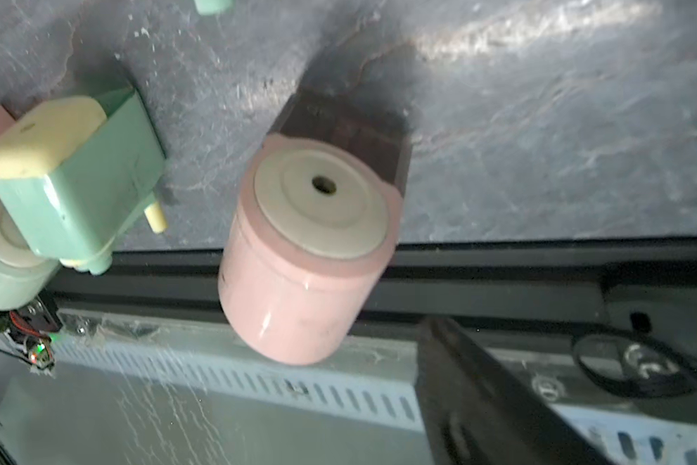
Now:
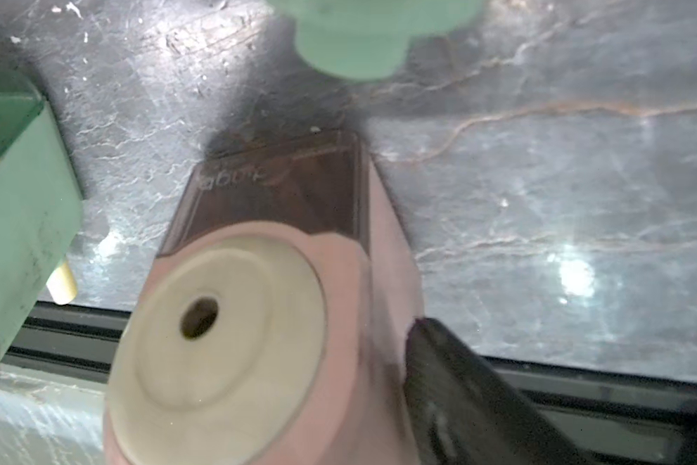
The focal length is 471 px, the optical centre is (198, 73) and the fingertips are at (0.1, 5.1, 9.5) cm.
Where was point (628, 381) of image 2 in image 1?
[543, 246]
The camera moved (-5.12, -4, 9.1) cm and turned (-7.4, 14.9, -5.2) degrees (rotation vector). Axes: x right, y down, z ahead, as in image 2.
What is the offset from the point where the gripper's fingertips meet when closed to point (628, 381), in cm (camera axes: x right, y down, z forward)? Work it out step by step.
Match in image 1: (543, 246)
Lens distortion: small
With the camera's turn undone = (543, 246) rotated by (7.4, -14.9, 5.2) degrees = (362, 182)
Disparity in x = 362 − 628 = -266 px
Pixels from centre = 362 − 198 = 164 px
Depth = (focal length × move right − pixels from centre × move ahead) / disparity = (471 × (-5.12) − 164 × 9.1) / (-266) = (-2411.52 − 1492.4) / (-266) = -3903.92 / (-266) = 14.7 cm
Right of the camera ≈ 13.5 cm
Down from the camera ≈ 9.0 cm
Offset = (right, down, depth) − fingertips = (13.5, 9.0, 14.7) − (0.1, 5.1, 9.5) = (13.4, 3.9, 5.2) cm
Between the fingers? no
